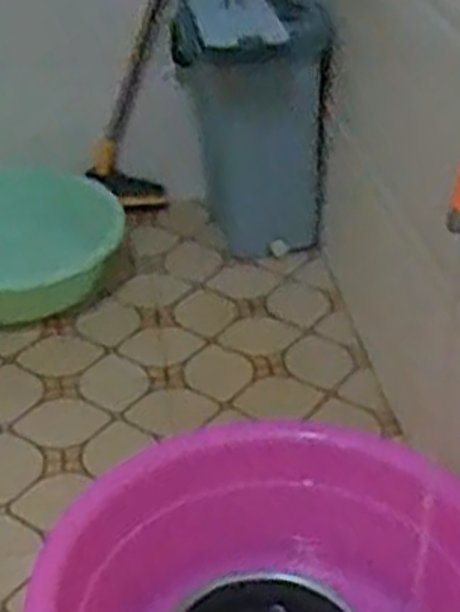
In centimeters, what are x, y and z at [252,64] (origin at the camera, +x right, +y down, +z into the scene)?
(3.3, -34.9, 144.8)

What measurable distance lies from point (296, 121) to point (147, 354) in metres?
0.416

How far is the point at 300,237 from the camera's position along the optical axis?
1583 mm

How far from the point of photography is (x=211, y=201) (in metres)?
1.605

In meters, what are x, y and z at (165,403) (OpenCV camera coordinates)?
(-0.087, 0.131, 1.349)

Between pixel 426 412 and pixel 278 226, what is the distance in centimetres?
50.5

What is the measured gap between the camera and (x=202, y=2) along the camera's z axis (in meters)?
1.412

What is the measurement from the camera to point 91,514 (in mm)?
1006

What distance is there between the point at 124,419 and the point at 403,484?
42.4 cm

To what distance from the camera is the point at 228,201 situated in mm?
1590

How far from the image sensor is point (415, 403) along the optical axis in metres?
1.198

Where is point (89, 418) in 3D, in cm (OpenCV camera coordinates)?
(-18.6, 14.9, 133.3)

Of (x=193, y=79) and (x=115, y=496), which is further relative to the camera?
(x=193, y=79)

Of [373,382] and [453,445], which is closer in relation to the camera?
[453,445]

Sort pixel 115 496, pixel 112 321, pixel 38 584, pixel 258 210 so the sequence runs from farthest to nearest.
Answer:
pixel 258 210 > pixel 112 321 > pixel 115 496 > pixel 38 584

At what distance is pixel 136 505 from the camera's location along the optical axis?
1.030m

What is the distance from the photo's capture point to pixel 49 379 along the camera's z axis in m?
1.376

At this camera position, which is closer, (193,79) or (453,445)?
(453,445)

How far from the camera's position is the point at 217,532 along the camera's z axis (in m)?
1.047

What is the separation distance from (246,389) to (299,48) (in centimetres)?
49.4

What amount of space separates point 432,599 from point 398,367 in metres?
0.353

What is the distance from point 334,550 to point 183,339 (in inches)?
17.84

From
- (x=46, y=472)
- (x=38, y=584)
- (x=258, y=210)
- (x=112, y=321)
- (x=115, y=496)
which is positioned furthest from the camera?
(x=258, y=210)
